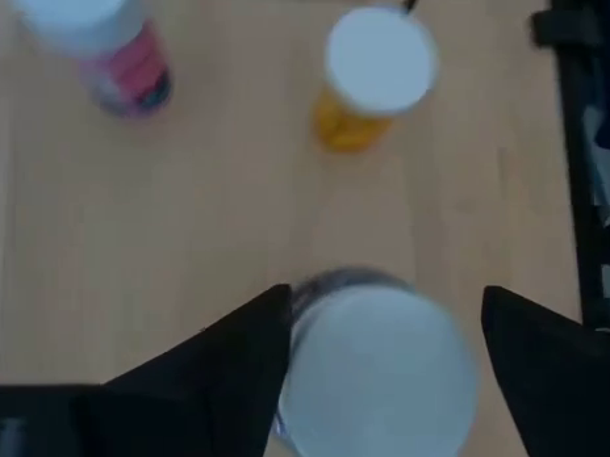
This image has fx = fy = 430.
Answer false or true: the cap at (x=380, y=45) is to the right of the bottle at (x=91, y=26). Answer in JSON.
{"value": "true"}
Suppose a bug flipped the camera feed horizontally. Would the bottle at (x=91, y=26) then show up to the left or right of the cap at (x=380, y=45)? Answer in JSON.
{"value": "right"}
